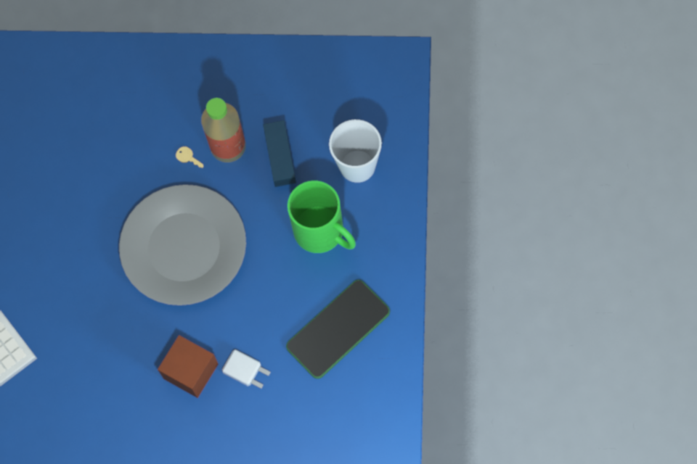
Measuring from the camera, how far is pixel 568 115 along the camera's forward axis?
3.231 meters

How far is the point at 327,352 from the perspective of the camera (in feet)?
7.633

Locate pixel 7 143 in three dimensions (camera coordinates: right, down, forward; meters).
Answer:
(-0.546, -0.141, 2.472)

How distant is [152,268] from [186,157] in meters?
0.191

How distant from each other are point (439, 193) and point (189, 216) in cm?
88.9

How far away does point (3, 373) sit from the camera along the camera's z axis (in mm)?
2332

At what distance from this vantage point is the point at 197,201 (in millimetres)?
2413

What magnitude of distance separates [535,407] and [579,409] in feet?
0.279

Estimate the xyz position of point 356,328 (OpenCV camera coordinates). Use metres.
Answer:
(0.013, 0.146, 2.337)

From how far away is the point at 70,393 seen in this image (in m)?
2.332

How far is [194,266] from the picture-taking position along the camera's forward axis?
7.827 ft

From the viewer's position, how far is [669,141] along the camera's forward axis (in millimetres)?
3201

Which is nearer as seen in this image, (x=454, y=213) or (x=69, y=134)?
(x=69, y=134)

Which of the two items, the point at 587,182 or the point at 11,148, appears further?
the point at 587,182

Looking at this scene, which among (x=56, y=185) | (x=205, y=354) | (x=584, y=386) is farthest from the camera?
(x=584, y=386)

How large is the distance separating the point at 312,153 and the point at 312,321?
0.917ft

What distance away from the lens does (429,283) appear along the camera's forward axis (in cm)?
312.3

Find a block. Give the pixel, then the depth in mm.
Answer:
(279, 154), 2417 mm
